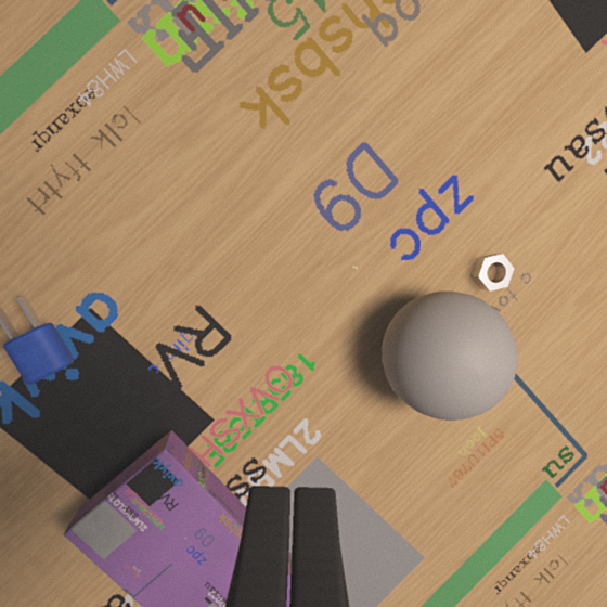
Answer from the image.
which way in the cam pic up or down so the jaws face the box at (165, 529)
Reply in plain English. For pointing at the box, the required shift in the wrist image is down.
Which is closer to the hand's fingertips, the plug or the nut? Reply in plain English. Looking at the plug and the nut, the one closer to the robot's fingers is the plug.
What forward distance along the tool axis separates the fingertips from the box? Roughly is fine. Reply in plain English. The forward offset of the box from the gripper's fingertips along the tool axis is 4 inches.
Does the end effector have to travel left to line up with the ball? nope
Say whether the arm needs to shift left or right to align with the box. Reply in plain English. Relative to the gripper, the box is on the left.
